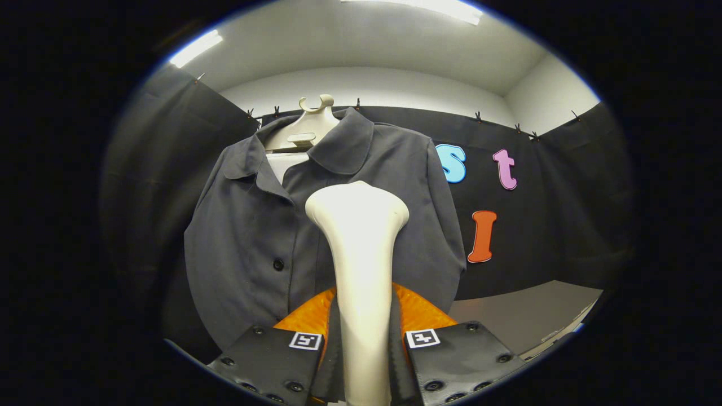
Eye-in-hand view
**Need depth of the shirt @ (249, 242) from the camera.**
9 in

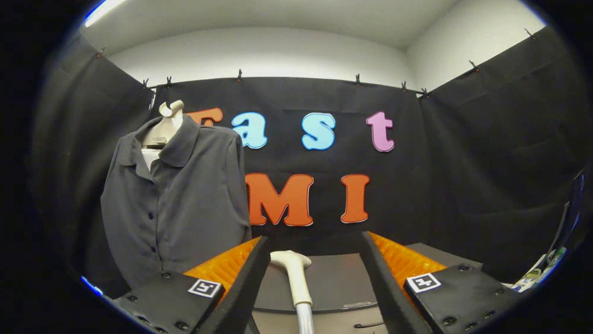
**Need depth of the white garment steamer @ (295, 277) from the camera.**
15 in

